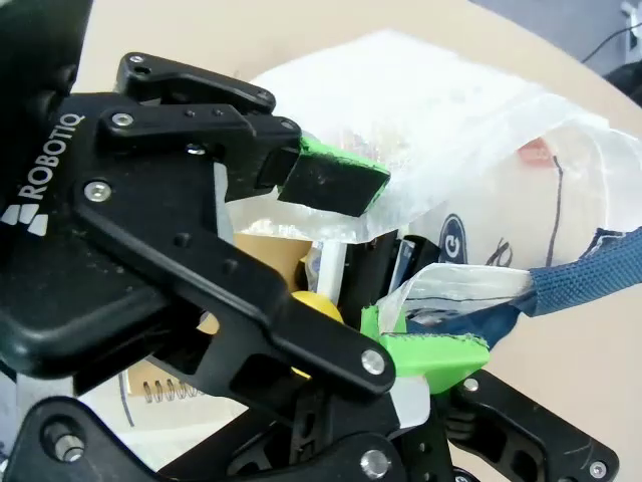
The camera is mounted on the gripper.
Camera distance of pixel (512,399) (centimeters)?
8.5 centimeters.

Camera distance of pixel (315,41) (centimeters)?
33.0 centimeters.

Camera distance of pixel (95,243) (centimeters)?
6.6 centimeters.

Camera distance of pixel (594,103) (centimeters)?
28.1 centimeters.

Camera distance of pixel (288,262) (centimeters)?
27.5 centimeters.

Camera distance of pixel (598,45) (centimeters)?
107.0 centimeters.

